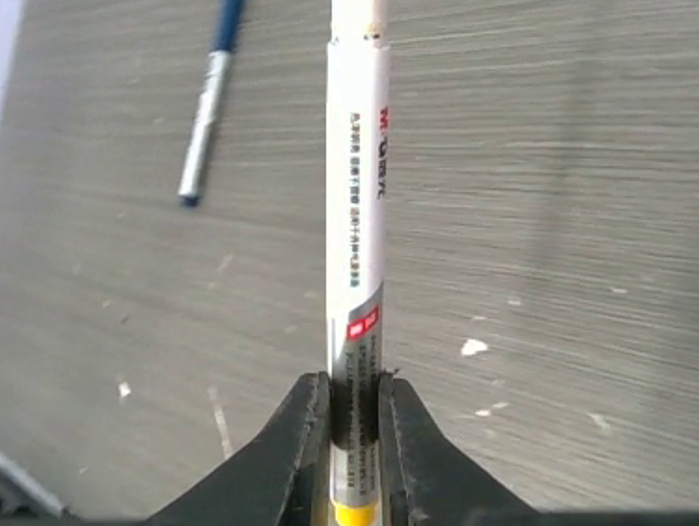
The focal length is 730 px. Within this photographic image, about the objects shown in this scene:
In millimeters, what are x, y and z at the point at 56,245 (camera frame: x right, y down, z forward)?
(-237, -14, 598)

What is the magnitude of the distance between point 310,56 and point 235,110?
0.067m

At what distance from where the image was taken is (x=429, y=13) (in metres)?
0.364

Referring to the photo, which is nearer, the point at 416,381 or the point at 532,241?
the point at 532,241

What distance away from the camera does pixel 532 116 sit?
31.5 centimetres

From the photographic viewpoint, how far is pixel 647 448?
0.259 meters

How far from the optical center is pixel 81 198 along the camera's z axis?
582mm

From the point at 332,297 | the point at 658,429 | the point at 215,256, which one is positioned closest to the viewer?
the point at 332,297

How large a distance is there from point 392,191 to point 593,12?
0.120 meters

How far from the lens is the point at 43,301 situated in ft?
1.962

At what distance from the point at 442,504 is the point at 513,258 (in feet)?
0.787

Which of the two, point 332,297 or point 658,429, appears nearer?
point 332,297

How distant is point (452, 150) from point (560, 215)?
0.218ft

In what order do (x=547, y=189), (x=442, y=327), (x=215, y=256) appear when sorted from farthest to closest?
(x=215, y=256)
(x=442, y=327)
(x=547, y=189)

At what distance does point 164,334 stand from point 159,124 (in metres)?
0.151

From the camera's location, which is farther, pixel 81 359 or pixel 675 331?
pixel 81 359

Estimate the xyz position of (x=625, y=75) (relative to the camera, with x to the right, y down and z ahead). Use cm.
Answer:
(10.9, -7.4, 28.9)

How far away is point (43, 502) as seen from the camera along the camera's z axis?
1.789 feet

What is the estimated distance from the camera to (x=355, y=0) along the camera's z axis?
111 mm

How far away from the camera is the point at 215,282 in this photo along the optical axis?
44.7 cm

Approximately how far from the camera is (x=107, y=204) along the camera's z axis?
21.72 inches

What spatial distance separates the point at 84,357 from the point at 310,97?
0.268m

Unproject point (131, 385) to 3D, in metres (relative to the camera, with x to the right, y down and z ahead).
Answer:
(-0.147, 0.083, 0.492)
